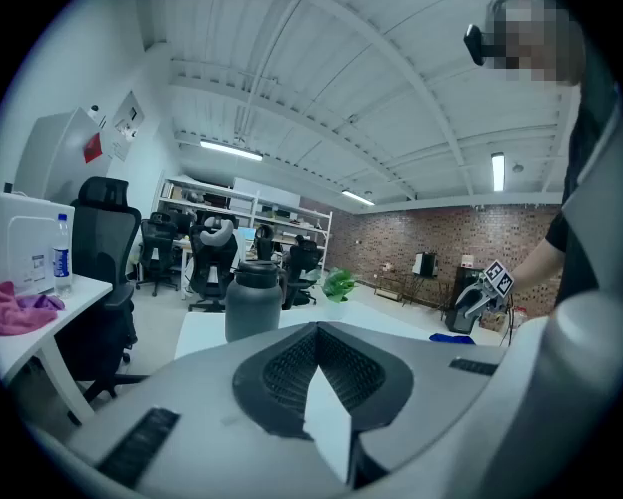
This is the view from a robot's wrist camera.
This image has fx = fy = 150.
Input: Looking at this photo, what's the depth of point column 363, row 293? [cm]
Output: 374.2 cm
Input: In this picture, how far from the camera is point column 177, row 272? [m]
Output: 2.354 m
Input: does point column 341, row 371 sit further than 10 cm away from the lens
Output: no
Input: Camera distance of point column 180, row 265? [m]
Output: 2.210 m
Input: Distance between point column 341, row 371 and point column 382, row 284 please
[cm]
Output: 451.1 cm
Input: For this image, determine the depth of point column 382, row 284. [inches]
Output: 157.7 in
